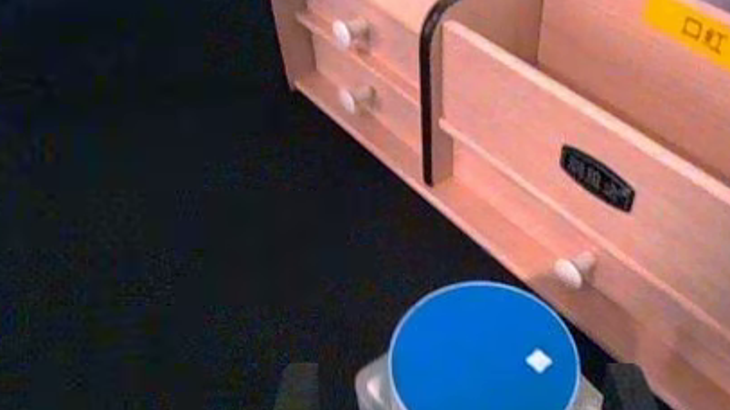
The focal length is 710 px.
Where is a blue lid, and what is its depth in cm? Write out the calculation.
Pixel: (482, 358)
Edge pixels: (389, 365), (579, 365)
Size in pixels = 579 - 389 = 190 px
Real size ≈ 5.3 cm
Depth = focal length × real size / size in pixels = 710 × 5.3 / 190 = 19.8 cm
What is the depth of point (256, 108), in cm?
37.1
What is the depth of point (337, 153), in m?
0.35
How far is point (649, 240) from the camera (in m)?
0.23
